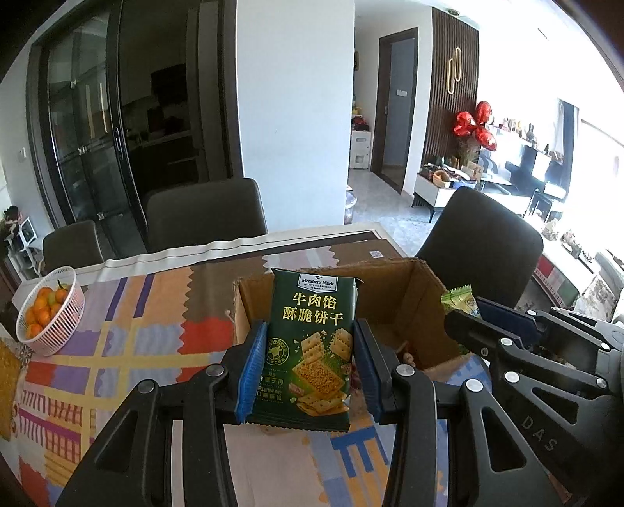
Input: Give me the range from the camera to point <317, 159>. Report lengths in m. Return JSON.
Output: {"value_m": 1.248}
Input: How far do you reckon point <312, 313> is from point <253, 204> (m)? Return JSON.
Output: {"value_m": 0.613}
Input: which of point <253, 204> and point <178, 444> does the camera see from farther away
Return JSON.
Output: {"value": "point <253, 204>"}
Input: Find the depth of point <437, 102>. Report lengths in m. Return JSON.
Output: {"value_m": 1.707}
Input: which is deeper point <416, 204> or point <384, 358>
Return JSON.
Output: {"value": "point <416, 204>"}
